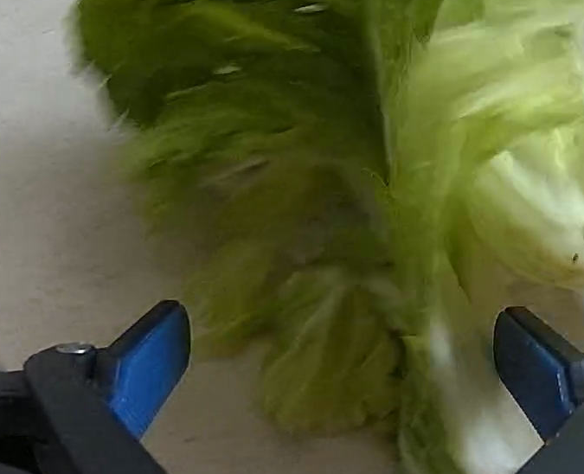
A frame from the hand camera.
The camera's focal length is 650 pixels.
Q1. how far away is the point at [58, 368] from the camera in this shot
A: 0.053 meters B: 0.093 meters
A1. B

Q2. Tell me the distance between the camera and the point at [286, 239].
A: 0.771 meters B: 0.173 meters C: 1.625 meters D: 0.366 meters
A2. B

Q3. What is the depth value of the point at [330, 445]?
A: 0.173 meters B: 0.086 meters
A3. A

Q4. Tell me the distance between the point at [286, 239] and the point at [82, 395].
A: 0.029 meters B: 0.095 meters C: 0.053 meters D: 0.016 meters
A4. B

